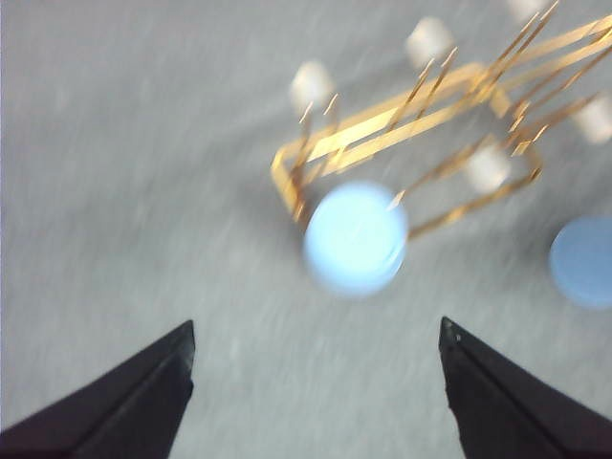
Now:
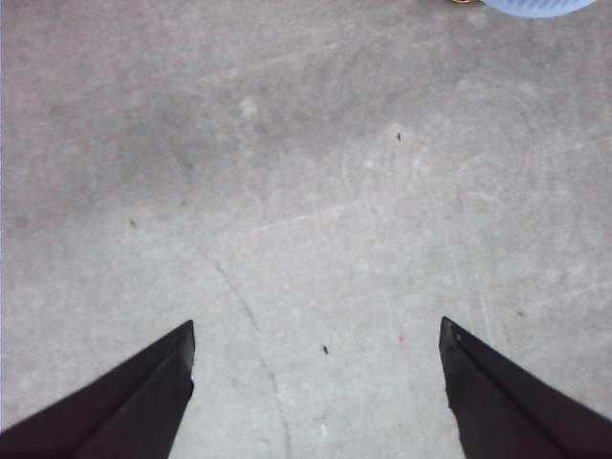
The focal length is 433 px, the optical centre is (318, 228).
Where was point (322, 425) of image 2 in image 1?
out of view
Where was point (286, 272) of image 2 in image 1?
[271, 447]
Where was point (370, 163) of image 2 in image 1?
[309, 368]
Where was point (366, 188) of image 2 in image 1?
[310, 384]
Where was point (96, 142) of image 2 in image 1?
hidden
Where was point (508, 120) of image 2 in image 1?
[383, 328]
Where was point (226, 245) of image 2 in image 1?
[232, 436]
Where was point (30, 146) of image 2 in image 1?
hidden
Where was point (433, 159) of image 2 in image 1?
[346, 358]
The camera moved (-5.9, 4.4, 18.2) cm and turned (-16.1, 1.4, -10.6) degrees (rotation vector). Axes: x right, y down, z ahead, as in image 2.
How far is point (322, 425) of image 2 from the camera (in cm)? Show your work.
In image 1: out of view, so can't triangulate
Depth by eye ≈ 25.2 cm
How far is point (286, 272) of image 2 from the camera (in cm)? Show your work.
In image 1: (271, 447)
Lens distortion: small
With the camera's turn undone = (271, 447) rotated by (16.1, -1.4, 10.6) degrees = (239, 299)
Disparity in x = 239 - 286 = -47 px
Pixels from centre = 239 - 318 = -79 px
Depth = (focal length · move right - pixels from centre · move ahead) / disparity = (433 · (-5.9) - (-79) · 18.2) / (-47) = (-2554.7 - (-1437.8)) / (-47) = -1116.9 / (-47) = 23.8 cm
